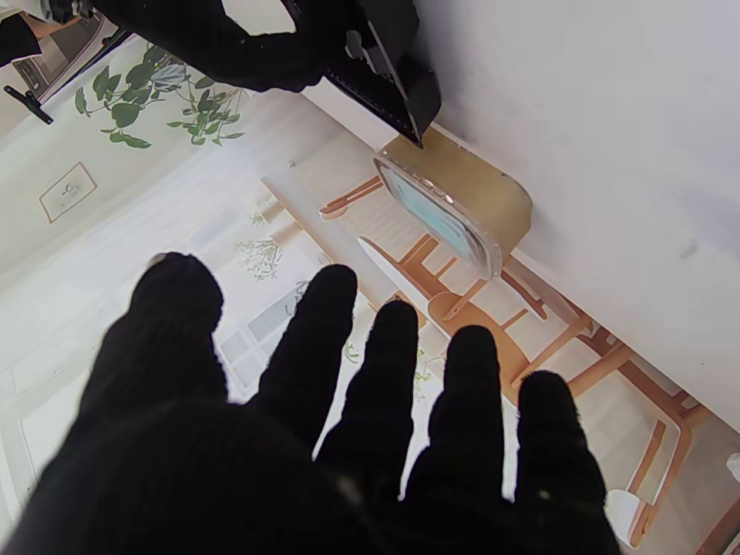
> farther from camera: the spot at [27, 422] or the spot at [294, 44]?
spot at [27, 422]
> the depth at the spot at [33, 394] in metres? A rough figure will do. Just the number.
0.65
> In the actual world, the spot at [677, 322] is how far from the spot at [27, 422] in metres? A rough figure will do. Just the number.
0.85
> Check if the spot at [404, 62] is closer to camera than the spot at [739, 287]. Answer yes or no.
No
